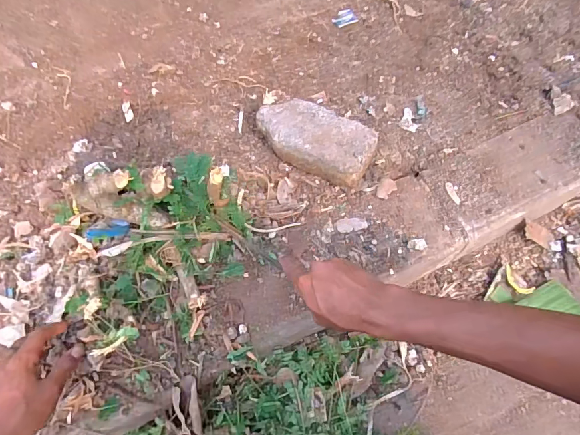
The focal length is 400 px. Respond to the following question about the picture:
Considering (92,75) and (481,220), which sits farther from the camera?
(92,75)

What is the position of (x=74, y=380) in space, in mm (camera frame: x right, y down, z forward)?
(-273, 207, 500)

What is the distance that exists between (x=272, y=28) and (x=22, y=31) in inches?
21.60

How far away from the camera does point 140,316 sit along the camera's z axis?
54.6 cm

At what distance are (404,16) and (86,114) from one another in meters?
0.752

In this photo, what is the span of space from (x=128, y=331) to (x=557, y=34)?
1097mm

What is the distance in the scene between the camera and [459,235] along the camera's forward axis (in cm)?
63.8

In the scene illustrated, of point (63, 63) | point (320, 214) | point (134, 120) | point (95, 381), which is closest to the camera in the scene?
point (95, 381)

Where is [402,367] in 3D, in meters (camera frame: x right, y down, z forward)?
(0.178, 0.237, 0.629)

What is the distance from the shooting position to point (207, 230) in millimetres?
570

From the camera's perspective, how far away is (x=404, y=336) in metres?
0.362

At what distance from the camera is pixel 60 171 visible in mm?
669

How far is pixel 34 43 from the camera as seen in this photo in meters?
0.847

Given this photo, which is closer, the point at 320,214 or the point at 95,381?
the point at 95,381

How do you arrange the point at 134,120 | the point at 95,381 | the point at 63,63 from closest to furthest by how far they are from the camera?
1. the point at 95,381
2. the point at 134,120
3. the point at 63,63

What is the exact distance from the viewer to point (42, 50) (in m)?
0.841

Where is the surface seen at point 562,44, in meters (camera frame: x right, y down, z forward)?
(0.630, -0.399, 0.918)

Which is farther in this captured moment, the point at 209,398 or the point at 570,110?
the point at 570,110

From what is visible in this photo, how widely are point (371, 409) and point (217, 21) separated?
85.7 centimetres

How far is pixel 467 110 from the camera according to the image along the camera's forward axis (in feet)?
2.571

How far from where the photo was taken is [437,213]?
0.653 metres

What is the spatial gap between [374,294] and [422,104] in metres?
0.536

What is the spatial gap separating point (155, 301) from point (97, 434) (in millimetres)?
175
